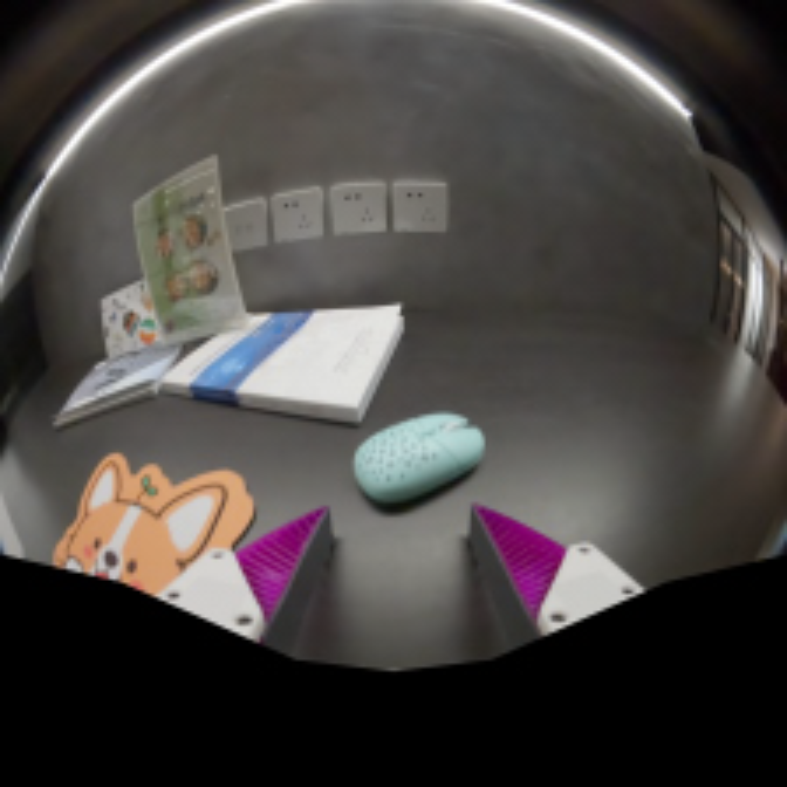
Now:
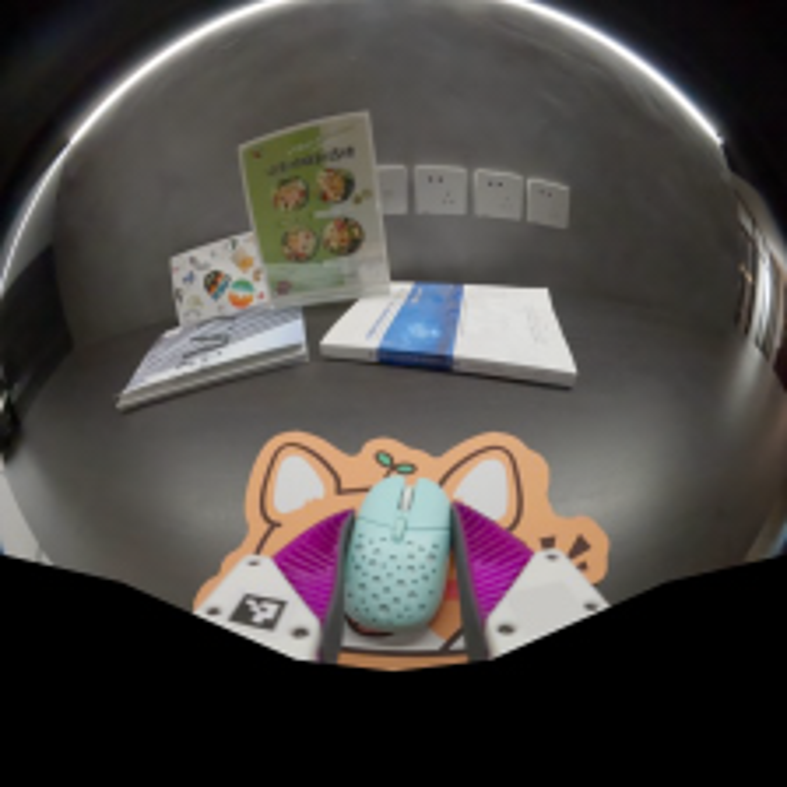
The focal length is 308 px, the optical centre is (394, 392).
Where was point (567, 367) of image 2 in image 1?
[350, 400]
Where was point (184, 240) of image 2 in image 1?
[115, 280]
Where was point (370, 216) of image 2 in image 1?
[221, 255]
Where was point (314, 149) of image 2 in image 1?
[178, 199]
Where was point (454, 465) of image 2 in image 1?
[178, 496]
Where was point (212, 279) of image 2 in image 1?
[128, 318]
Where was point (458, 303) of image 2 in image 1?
[293, 332]
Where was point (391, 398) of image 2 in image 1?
[183, 431]
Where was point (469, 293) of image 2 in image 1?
[314, 319]
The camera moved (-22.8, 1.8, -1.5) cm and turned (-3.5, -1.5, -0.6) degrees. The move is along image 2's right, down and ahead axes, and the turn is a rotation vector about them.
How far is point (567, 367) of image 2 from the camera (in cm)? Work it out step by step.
In image 1: (350, 400)
Lens distortion: too large to triangulate
Depth ~ 30.5 cm
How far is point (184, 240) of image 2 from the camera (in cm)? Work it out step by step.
In image 1: (115, 280)
Lens distortion: too large to triangulate
Depth ~ 46.2 cm
